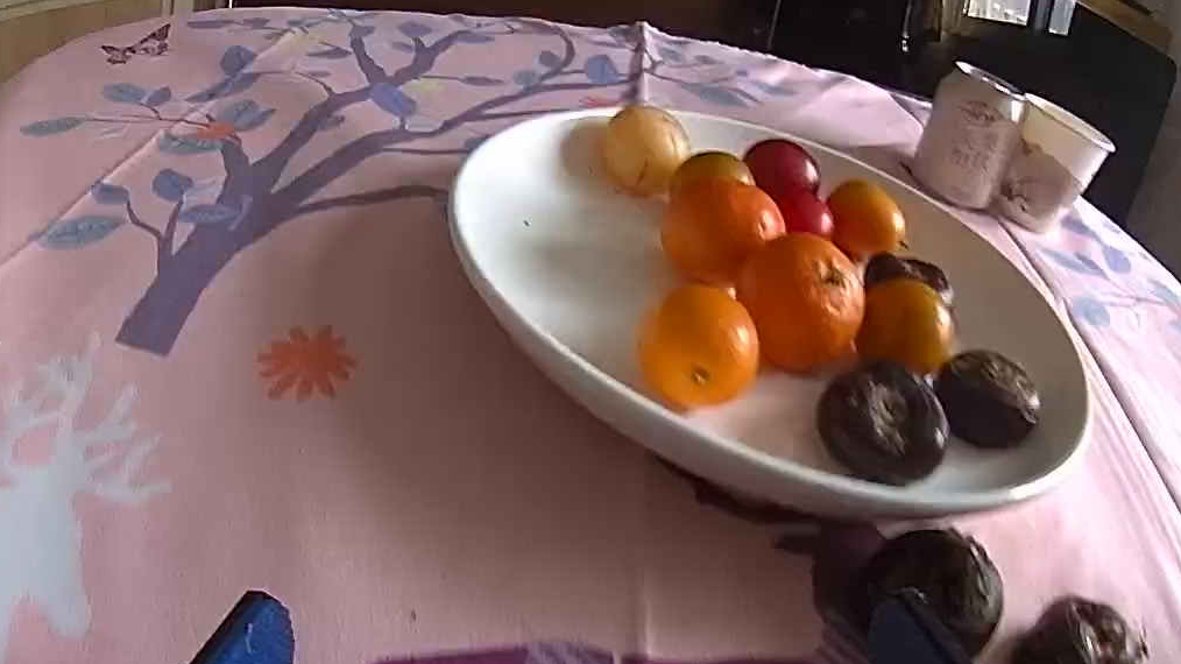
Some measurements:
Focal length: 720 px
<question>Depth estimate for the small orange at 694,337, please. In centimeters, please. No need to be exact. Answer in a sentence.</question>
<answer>The small orange at 694,337 lies at roughly 20 centimeters from the camera.</answer>
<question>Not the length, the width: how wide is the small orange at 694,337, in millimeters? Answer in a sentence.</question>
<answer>From the image, the width of the small orange at 694,337 is estimated at 34 millimeters.</answer>
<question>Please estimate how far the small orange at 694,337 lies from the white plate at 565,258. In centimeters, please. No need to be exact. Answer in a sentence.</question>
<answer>From the small orange at 694,337 to the white plate at 565,258 it is 9 centimeters.</answer>
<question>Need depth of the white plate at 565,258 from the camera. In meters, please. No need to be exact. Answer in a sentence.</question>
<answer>The distance between the lens and the white plate at 565,258 is 0.27 meters.</answer>
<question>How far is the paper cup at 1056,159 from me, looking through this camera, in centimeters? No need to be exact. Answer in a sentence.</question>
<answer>From the viewpoint of this photo, the paper cup at 1056,159 is 38 centimeters away.</answer>
